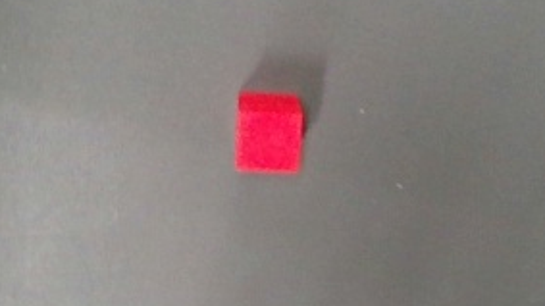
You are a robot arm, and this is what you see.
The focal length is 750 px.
Query: How much is the width of the red cube? Roughly is fine.
Result: Around 4 cm.
Query: Estimate the distance between the camera and the red cube. Roughly is fine.
Result: Around 41 cm.
